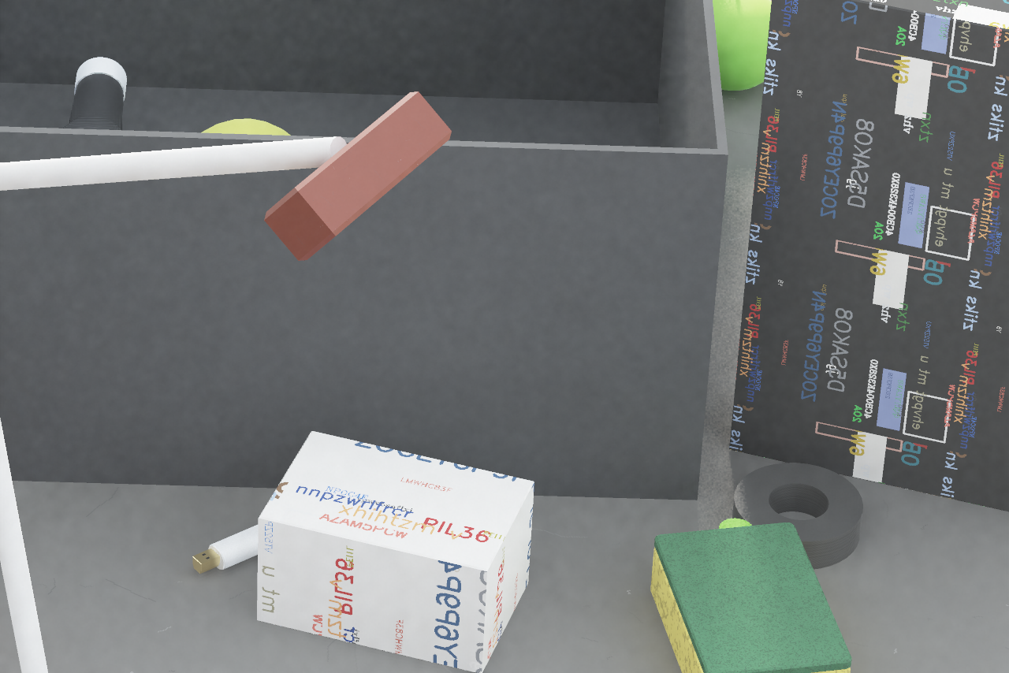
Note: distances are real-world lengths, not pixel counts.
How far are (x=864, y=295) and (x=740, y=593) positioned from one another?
184 millimetres

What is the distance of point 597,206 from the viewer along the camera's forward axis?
7.024ft

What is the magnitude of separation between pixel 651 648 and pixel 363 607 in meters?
0.150

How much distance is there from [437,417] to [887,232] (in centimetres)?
25.5

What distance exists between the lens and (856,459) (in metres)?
2.265

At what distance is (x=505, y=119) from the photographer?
8.361ft

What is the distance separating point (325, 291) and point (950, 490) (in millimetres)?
359

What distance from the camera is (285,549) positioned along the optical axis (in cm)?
211.8

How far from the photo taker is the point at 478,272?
216.4 cm

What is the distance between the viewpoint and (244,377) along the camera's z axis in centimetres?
220.0

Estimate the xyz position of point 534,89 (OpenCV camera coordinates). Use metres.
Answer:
(0.018, -0.151, 2.564)

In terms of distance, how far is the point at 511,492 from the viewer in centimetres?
213.7

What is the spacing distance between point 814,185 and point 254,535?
1.126 ft

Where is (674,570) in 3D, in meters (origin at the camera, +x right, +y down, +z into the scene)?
(0.087, 0.119, 2.141)

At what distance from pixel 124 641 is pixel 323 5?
53.7 centimetres

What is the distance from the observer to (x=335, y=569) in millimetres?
2115

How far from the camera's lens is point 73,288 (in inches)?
85.30

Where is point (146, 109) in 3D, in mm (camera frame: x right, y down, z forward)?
(-217, -137, 2540)
